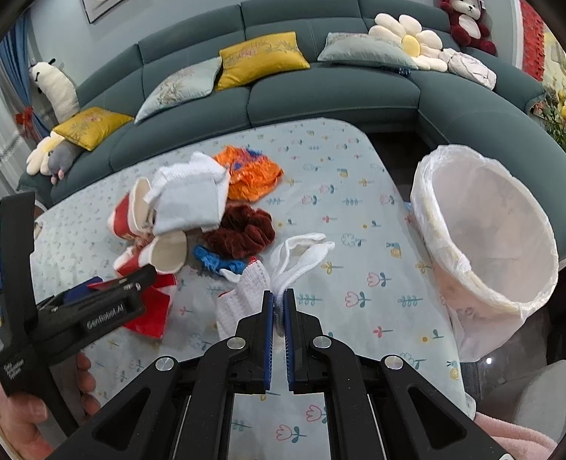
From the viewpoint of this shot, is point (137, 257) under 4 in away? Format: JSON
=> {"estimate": false}
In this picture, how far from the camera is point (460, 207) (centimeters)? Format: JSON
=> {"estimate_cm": 31.7}
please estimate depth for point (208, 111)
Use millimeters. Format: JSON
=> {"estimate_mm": 782}
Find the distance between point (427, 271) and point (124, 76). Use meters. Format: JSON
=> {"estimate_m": 1.861}
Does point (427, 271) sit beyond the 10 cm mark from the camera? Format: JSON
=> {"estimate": true}
